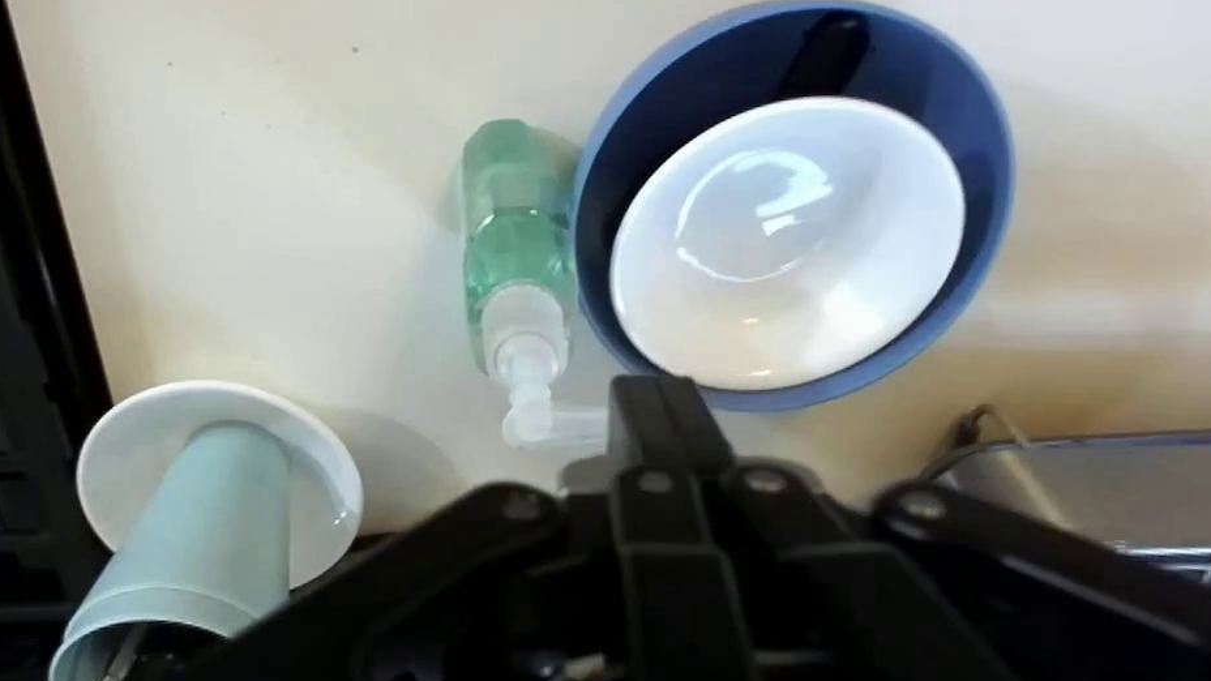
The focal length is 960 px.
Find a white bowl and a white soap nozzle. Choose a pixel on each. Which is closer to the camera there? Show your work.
White bowl: pixel (791, 244), depth: about 41.0 cm
White soap nozzle: pixel (536, 402), depth: about 30.0 cm
Compare the depths: 30.0 < 41.0
Closer: white soap nozzle
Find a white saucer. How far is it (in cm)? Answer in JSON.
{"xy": [131, 452], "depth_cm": 47.0}
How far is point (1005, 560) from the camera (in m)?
0.109
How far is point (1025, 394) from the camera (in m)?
0.498
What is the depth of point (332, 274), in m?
0.451
